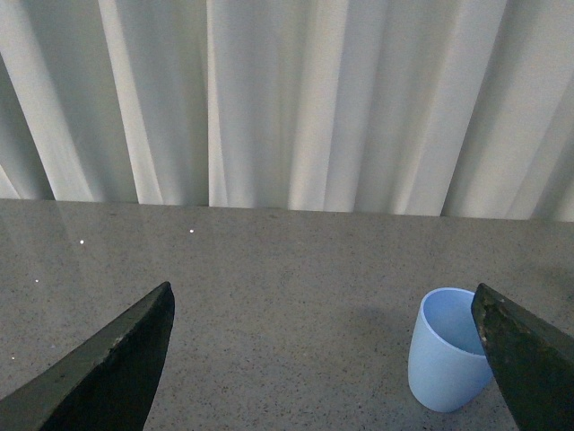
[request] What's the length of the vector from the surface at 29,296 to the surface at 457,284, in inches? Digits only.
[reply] 23
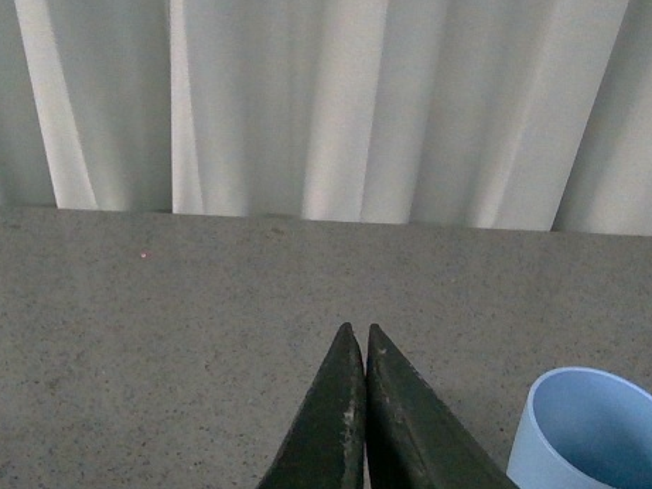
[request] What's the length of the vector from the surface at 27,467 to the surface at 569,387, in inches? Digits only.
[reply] 13
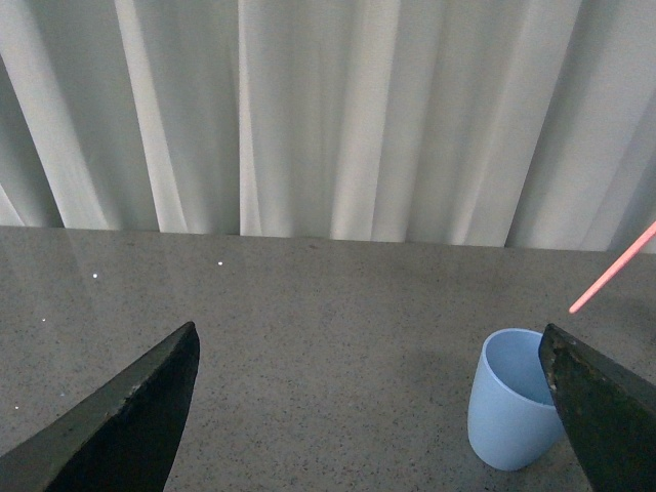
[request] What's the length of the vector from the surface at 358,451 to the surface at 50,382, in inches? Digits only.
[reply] 12
